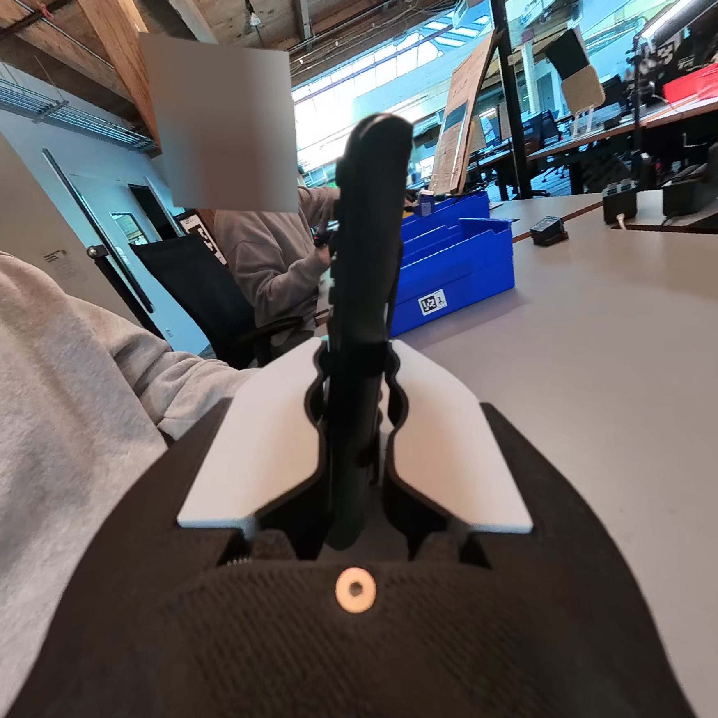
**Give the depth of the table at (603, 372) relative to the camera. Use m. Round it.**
0.29 metres.

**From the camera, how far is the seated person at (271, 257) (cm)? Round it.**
103 centimetres.

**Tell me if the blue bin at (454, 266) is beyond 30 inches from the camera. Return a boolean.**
False

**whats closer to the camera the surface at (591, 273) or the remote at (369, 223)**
The remote at (369, 223).

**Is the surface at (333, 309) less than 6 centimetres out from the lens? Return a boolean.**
False

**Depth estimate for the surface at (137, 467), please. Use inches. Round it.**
13 inches.

